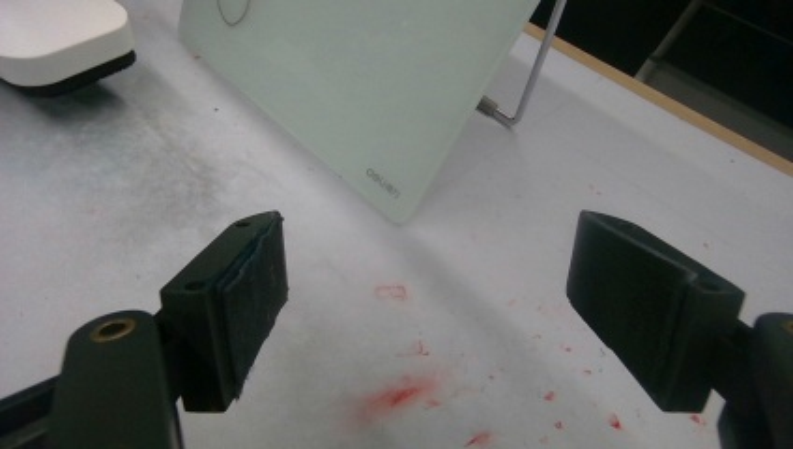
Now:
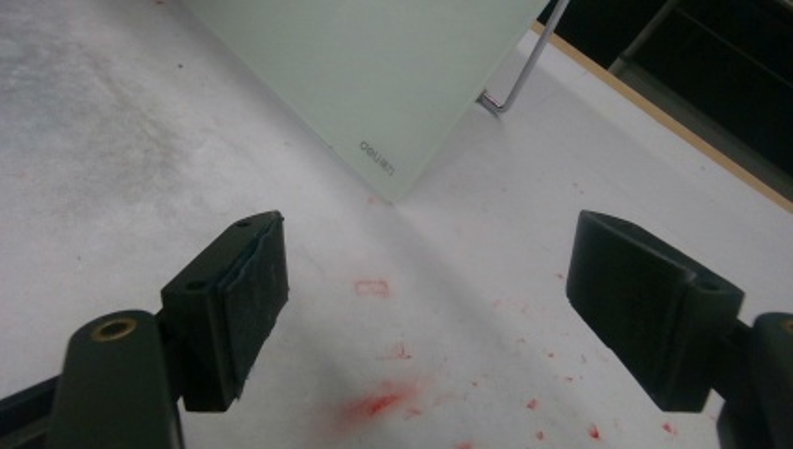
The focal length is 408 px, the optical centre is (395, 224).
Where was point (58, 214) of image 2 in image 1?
[121, 241]
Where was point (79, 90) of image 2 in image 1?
[134, 138]
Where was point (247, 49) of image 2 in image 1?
[273, 89]
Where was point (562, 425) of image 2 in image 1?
[581, 416]
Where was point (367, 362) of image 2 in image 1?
[387, 358]
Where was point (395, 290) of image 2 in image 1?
[413, 294]
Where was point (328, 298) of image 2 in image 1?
[350, 303]
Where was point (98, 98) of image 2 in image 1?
[149, 143]
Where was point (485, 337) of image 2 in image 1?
[501, 334]
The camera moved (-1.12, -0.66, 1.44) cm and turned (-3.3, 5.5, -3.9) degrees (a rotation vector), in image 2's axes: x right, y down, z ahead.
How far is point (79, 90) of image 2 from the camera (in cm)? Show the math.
In image 1: (134, 138)
Lens distortion: small
Corrected for the turn = (134, 138) rotated by (3.3, -5.5, 3.9) degrees = (78, 85)
Parallax in y = 85 - 90 = -5 px, too small to triangulate
Depth ~ 17.2 cm
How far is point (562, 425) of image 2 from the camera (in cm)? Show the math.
In image 1: (581, 416)
Lens distortion: small
Corrected for the turn = (581, 416) rotated by (3.3, -5.5, 3.9) degrees = (520, 392)
Parallax in x = 520 - 562 = -42 px
Pixels from centre = 520 - 395 = 125 px
Depth = (focal length * move right - pixels from centre * move ahead) / parallax = (408 * (-1.12) - 125 * 1.44) / (-42) = (-456.96 - 180) / (-42) = -636.96 / (-42) = 15.2 cm
